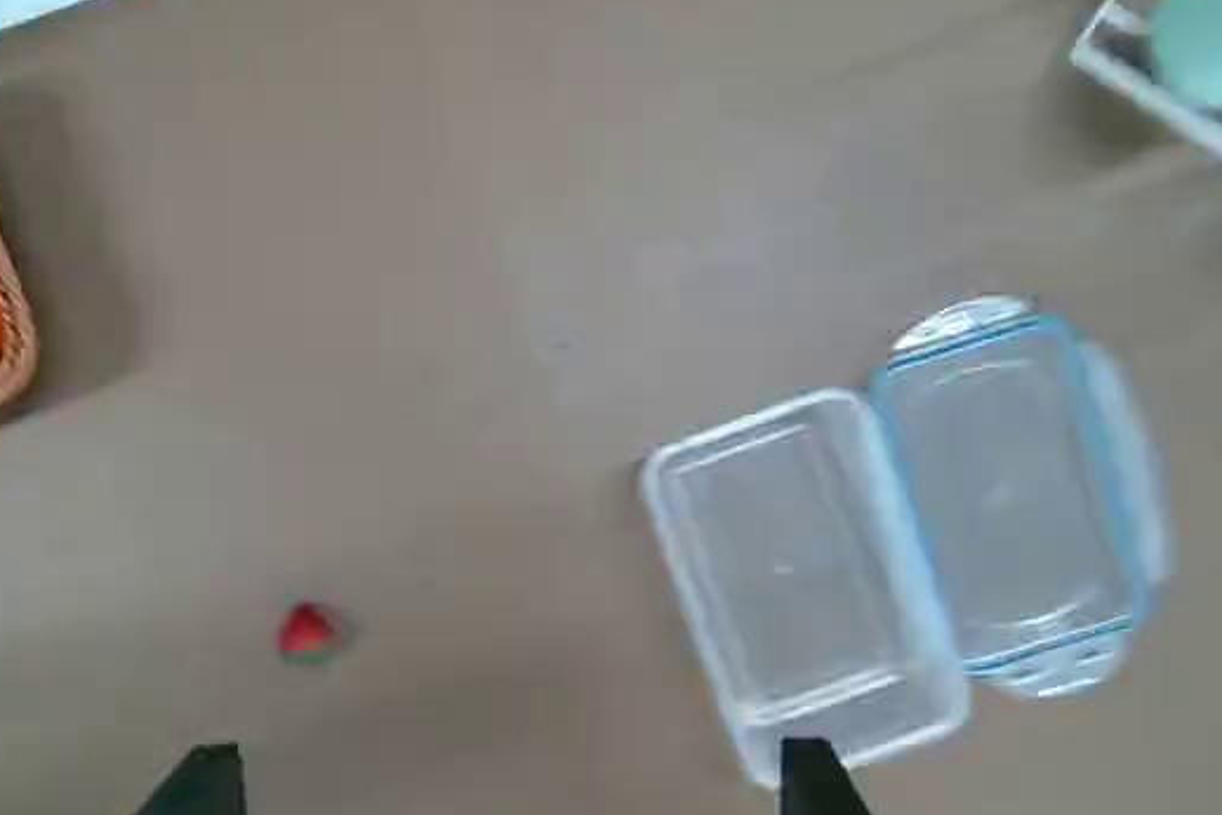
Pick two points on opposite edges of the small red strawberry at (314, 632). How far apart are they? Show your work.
Actual span: about 3.6 cm
Edge pixels: (279, 632), (337, 632)
Apparent span = 337 - 279 = 58 px
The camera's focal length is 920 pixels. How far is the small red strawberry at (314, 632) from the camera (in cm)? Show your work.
Depth = focal length * actual span / apparent span = 920 * 3.6 / 58 = 57.1 cm
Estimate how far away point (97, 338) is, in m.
0.566
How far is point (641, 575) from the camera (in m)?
0.562
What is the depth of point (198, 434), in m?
0.566
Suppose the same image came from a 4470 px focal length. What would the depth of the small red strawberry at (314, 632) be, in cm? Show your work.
Depth = focal length * actual span / apparent span = 4470 * 3.6 / 58 = 277.4 cm
